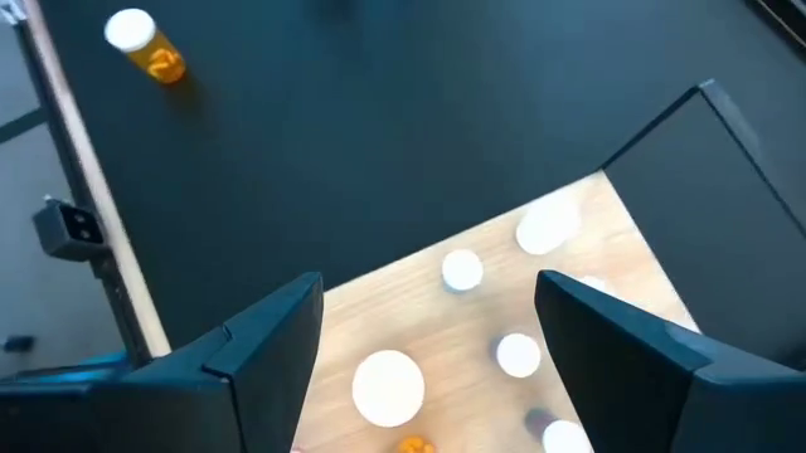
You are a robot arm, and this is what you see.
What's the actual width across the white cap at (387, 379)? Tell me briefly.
Maybe 4.5 cm.
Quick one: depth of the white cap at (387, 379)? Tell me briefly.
About 26.1 cm from the camera.
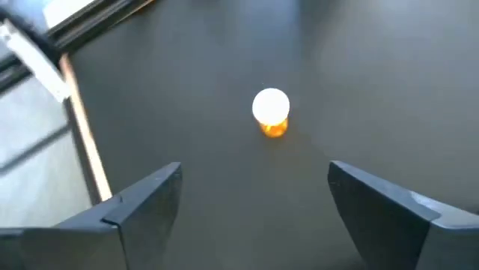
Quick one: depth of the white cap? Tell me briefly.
About 30.9 cm from the camera.
